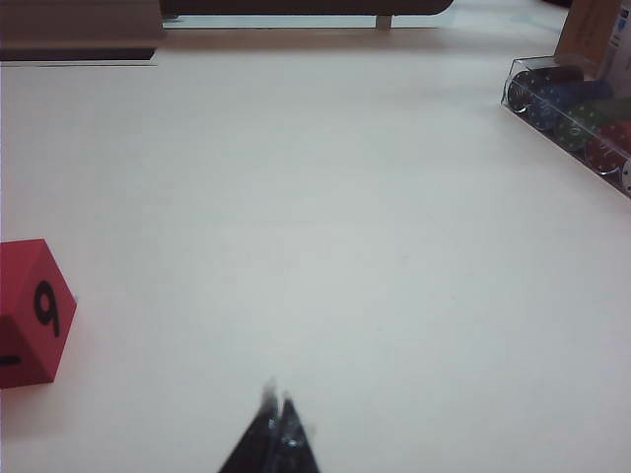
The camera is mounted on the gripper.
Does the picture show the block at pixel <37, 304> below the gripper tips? no
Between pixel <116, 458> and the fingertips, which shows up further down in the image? pixel <116, 458>
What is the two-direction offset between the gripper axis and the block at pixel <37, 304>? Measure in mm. 129 to the left, 60 down
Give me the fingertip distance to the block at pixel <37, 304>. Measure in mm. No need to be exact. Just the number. 175
